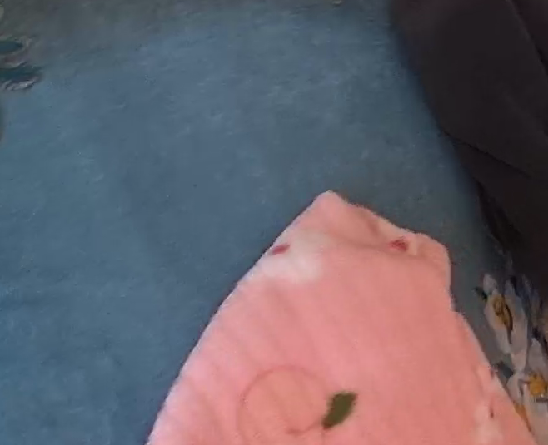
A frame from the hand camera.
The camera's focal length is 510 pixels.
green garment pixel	green garment not visible
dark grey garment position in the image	(535, 111)
